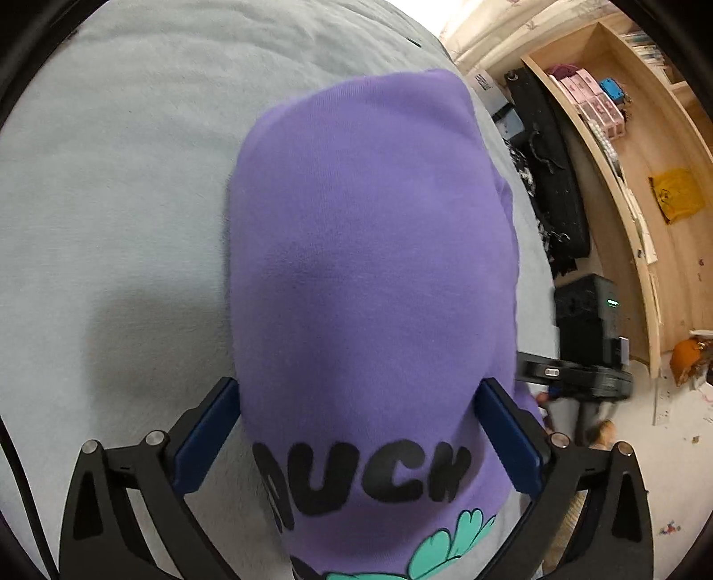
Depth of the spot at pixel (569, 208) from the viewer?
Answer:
about 638 millimeters
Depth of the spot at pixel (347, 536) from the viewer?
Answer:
about 73 millimeters
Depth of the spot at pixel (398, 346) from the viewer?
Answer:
about 88 millimeters
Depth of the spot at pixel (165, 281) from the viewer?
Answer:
about 121 millimeters
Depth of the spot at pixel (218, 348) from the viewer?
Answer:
about 129 millimeters
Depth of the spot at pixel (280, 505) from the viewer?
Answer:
about 87 millimeters
